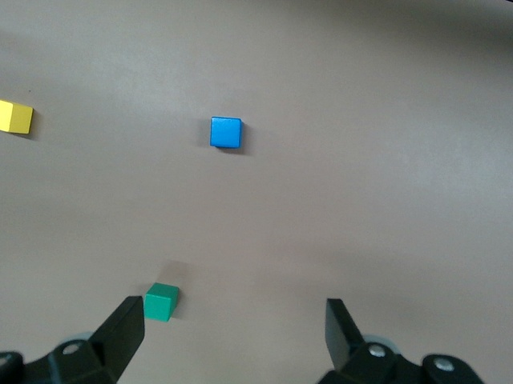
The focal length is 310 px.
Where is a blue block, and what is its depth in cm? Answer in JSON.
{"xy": [225, 128], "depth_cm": 52.4}
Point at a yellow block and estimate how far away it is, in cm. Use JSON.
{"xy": [14, 115], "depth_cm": 53.4}
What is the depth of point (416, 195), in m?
0.584
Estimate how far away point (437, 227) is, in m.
0.592
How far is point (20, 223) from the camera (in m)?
0.599
